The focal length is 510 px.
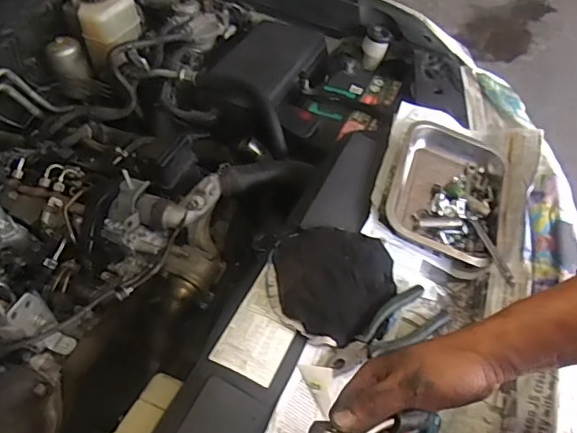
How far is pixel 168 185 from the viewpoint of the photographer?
0.87 m

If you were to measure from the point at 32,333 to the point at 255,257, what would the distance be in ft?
1.70

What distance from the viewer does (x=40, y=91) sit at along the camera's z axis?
1.20 metres

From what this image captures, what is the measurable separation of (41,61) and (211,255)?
0.68 meters

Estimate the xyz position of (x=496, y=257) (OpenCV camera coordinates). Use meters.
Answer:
(0.308, 0.061, 0.758)

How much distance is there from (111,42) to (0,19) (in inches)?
8.94

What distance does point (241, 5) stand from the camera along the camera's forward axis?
1.31 m

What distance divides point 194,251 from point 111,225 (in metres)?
0.14

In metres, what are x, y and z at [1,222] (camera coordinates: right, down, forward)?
(-0.495, 0.011, 0.883)

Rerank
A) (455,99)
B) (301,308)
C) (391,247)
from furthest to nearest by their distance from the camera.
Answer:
(455,99) → (391,247) → (301,308)

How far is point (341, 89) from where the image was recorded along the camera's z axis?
113.7cm

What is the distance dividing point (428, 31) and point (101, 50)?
743 mm

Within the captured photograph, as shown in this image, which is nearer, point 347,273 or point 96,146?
point 347,273

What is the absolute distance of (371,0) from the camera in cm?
117.8

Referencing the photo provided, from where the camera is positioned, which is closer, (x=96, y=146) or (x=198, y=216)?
(x=198, y=216)

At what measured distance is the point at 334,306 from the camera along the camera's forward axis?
2.255 ft

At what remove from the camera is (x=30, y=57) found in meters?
1.16

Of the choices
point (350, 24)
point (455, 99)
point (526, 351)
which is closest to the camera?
point (526, 351)

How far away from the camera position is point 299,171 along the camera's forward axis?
0.88 metres

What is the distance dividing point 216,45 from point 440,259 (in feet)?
2.55

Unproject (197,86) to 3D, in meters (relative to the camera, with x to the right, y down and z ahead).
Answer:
(-0.190, -0.273, 1.070)

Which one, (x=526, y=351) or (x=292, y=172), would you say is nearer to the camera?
(x=526, y=351)

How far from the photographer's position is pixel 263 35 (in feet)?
3.94
